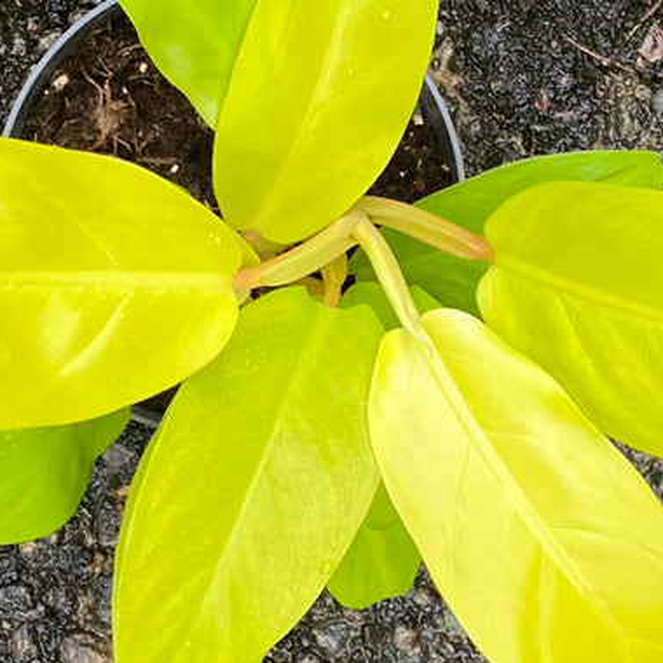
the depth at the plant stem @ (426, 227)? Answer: It's roughly 43.6 cm from the lens.
